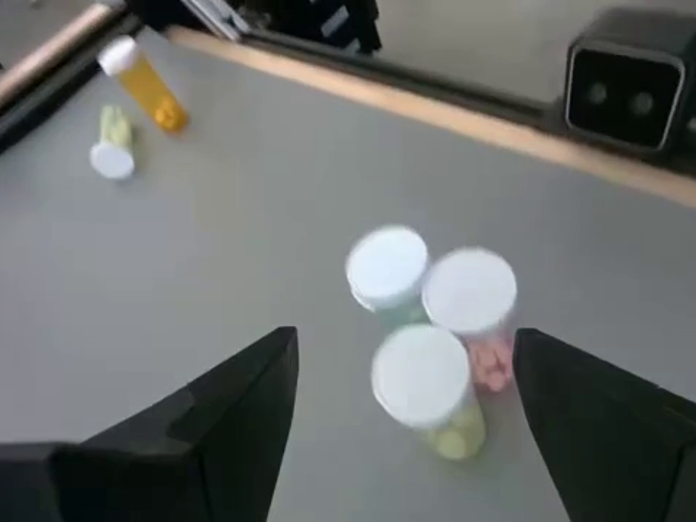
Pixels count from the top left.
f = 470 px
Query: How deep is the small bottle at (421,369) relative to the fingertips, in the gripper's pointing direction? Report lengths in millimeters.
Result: 9
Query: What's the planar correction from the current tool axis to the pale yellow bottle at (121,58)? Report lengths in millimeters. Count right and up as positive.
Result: [-165, 78]
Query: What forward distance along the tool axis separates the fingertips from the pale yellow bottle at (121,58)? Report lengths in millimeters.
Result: 223
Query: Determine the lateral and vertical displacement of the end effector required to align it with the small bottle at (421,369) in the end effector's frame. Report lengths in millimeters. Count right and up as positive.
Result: [4, -11]
